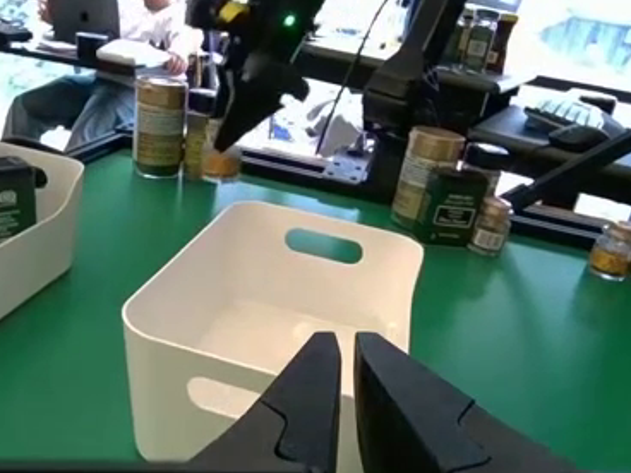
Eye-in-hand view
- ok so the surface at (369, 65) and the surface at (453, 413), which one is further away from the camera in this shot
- the surface at (369, 65)
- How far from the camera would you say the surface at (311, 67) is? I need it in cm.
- around 116.1 cm
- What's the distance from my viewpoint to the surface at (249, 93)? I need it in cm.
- around 51.6 cm
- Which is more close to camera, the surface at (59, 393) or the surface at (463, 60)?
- the surface at (59, 393)
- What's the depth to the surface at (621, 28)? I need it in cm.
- around 294.9 cm
